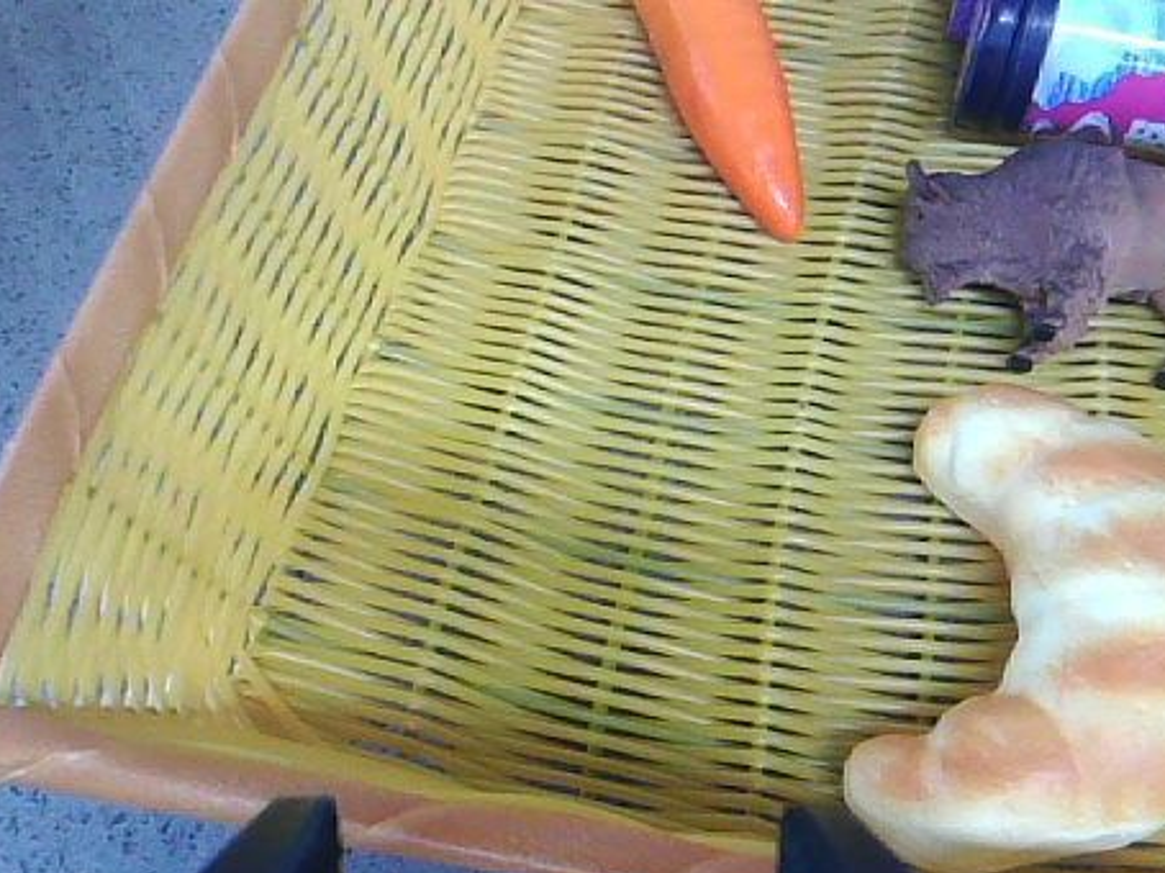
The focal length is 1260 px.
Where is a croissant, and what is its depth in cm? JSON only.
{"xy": [1145, 653], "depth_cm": 24.0}
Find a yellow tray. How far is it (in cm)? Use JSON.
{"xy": [455, 486], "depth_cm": 29.9}
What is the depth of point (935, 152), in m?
0.348
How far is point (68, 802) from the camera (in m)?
0.272
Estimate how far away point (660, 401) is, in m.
0.311
